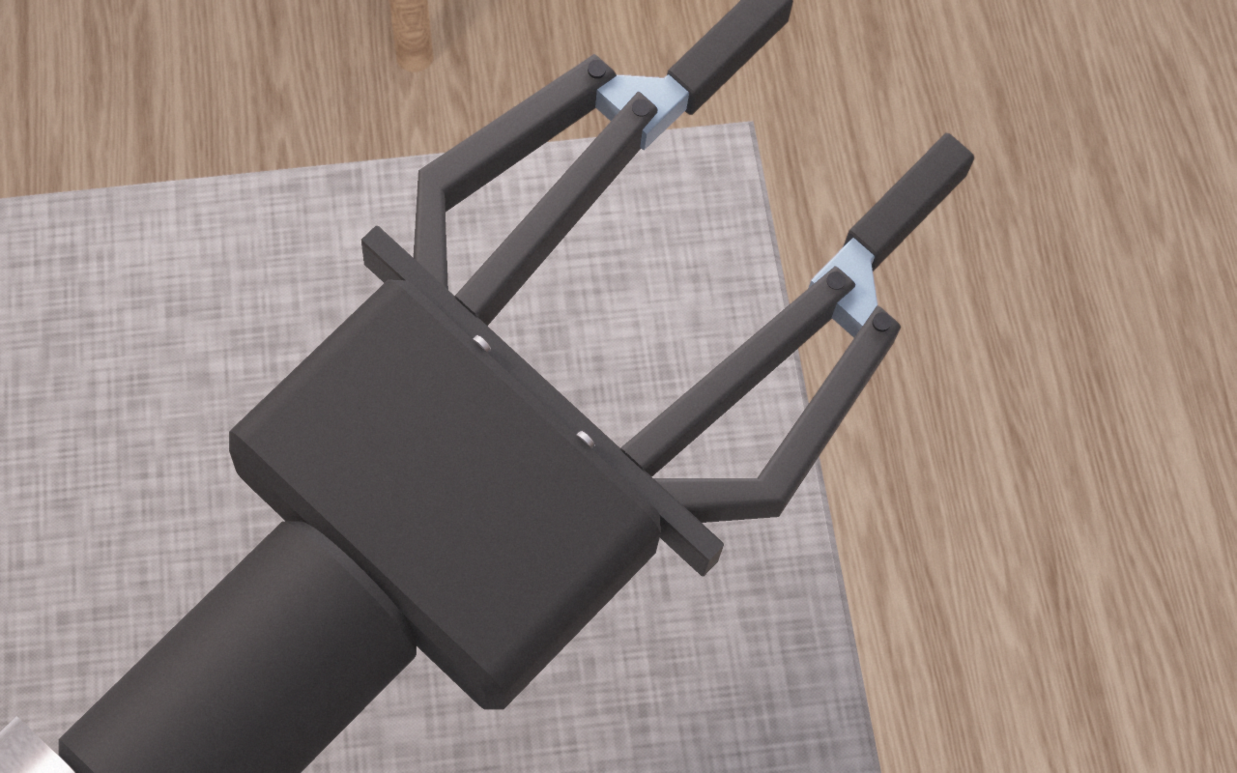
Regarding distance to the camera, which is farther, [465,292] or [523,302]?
[523,302]

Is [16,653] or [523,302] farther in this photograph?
[523,302]

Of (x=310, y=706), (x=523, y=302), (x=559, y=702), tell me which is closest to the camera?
(x=310, y=706)

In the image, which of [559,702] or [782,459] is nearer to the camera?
[782,459]

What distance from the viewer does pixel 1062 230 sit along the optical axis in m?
1.93

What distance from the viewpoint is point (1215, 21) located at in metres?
2.04

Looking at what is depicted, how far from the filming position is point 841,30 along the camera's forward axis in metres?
2.04

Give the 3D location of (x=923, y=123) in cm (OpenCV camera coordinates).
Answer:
(22.7, -19.6, 198.6)

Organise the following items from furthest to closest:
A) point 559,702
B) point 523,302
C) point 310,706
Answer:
point 523,302, point 559,702, point 310,706

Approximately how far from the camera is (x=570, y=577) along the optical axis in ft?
2.02

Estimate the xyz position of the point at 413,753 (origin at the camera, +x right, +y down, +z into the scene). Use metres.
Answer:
(-0.055, 0.099, 0.721)

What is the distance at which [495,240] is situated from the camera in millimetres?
815

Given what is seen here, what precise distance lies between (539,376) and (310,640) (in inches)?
3.37

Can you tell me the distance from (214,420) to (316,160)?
1.21 m

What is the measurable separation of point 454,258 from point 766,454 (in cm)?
11.6

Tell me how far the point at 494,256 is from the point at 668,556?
0.467ft

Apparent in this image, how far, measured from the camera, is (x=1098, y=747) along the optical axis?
1.71 m

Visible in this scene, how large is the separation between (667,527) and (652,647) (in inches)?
4.57

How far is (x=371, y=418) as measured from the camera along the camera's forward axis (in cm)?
62.4

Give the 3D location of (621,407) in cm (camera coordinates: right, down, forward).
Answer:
(0.1, 0.6, 78.2)

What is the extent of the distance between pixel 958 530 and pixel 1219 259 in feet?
0.99

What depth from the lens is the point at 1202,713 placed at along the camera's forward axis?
171.9cm

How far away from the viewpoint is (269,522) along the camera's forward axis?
76.1 cm
